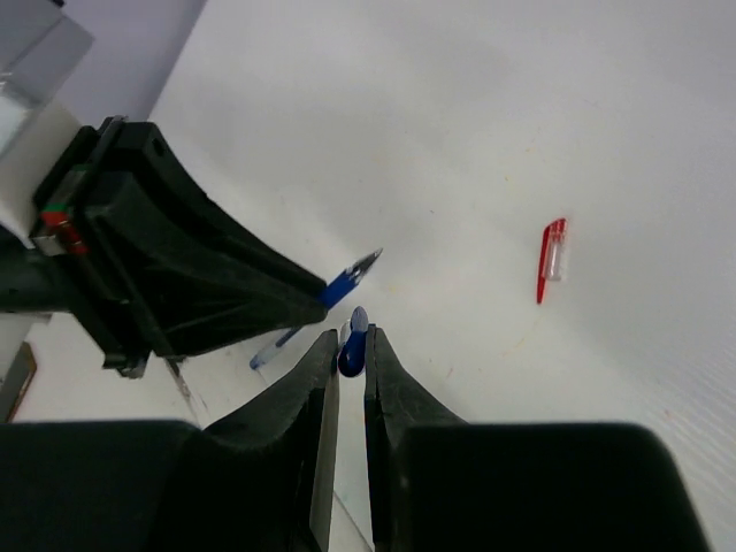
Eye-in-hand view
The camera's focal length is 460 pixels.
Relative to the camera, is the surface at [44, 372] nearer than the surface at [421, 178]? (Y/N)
N
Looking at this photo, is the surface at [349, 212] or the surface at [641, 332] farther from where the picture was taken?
surface at [349, 212]
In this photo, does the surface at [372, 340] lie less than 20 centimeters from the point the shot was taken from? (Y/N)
Y
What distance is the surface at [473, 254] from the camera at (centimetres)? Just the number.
29.9
